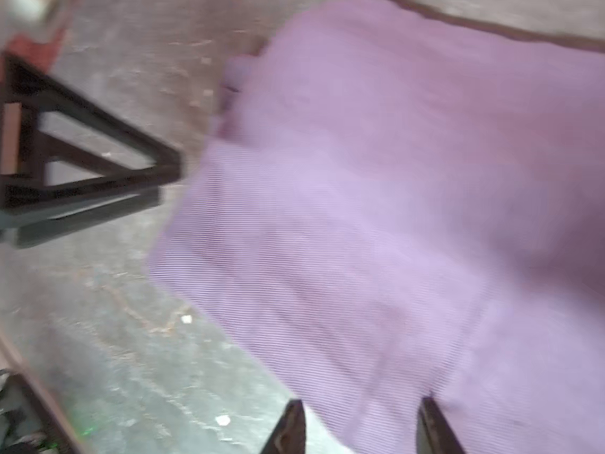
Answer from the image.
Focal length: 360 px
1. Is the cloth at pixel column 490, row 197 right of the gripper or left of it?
right
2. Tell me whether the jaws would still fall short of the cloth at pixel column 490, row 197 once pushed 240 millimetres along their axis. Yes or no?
no
